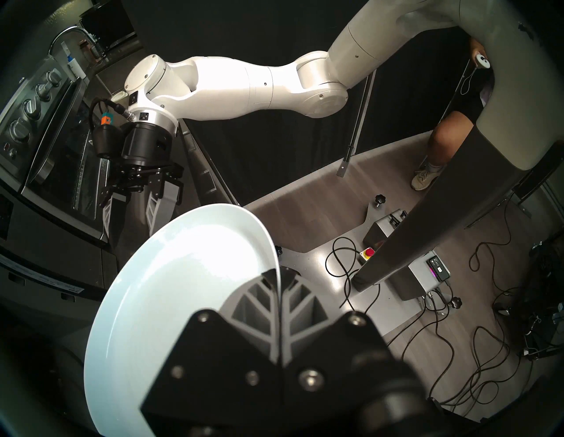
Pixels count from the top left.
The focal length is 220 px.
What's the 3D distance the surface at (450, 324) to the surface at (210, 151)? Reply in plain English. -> The 3D distance between the surface at (450, 324) and the surface at (210, 151) comes to 1.512 meters.
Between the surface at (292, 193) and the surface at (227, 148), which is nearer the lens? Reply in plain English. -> The surface at (227, 148) and the surface at (292, 193) differ in depth, and the closer of them is the surface at (227, 148).
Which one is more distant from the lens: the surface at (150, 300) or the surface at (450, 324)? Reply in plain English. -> Comparing how far the surface at (150, 300) and the surface at (450, 324) are from the camera, the farther is the surface at (450, 324).
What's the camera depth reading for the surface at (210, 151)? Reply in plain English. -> Along the camera's viewing axis, the surface at (210, 151) is 0.943 meters out.
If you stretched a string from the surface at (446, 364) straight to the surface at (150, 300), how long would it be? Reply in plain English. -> The distance from the surface at (446, 364) to the surface at (150, 300) is 1.401 meters.
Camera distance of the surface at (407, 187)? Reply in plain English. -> The estimated depth of the surface at (407, 187) from the camera is 1.412 meters.
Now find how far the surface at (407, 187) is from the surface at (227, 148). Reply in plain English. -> distance from the surface at (227, 148) to the surface at (407, 187) is roughly 1.211 meters
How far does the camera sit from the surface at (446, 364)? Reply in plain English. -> In camera coordinates, the surface at (446, 364) has a depth of 0.902 meters.
